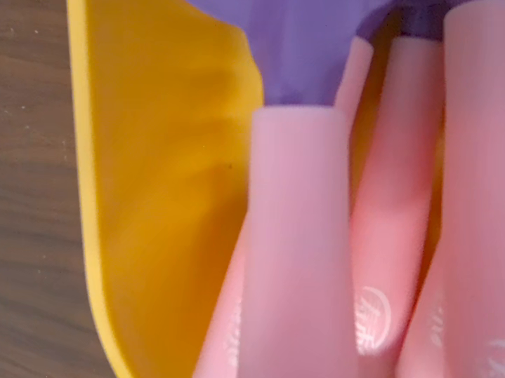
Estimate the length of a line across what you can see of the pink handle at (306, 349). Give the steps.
True size: about 1.8 cm
Opposite edges: (242, 349), (355, 349)
Apparent size = 355 - 242 = 113 px
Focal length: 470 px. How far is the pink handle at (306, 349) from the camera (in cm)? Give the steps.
Distance = focal length * true size / apparent size = 470 * 1.8 / 113 = 7.5 cm
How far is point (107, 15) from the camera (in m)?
0.120
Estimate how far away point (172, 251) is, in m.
0.148
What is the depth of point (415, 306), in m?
0.142
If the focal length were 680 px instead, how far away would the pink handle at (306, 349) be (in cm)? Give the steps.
Distance = focal length * true size / apparent size = 680 * 1.8 / 113 = 10.8 cm
